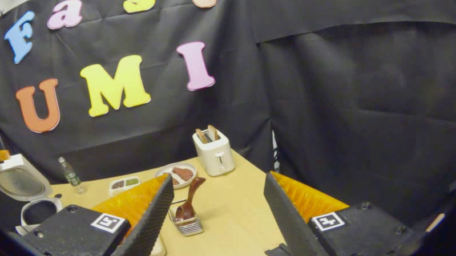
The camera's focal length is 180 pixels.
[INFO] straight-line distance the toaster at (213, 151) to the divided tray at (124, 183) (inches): 19.0
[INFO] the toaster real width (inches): 5.4
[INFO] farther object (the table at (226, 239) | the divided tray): divided tray
